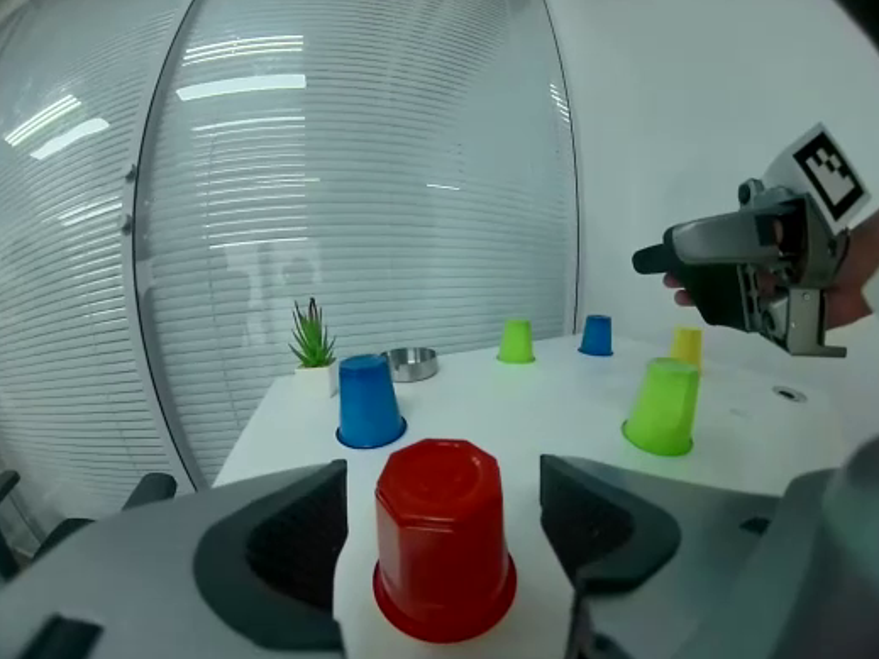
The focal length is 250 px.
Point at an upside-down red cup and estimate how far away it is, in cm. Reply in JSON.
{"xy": [444, 539], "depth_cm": 6.2}
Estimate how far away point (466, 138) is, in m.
0.510
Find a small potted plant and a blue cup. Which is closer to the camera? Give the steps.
Small potted plant: pixel (312, 341), depth ≈ 31.1 cm
Blue cup: pixel (368, 405), depth ≈ 21.5 cm
Compare the depths: 21.5 < 31.1
Closer to the camera: blue cup
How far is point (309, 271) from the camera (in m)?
0.446
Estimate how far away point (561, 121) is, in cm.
59.2
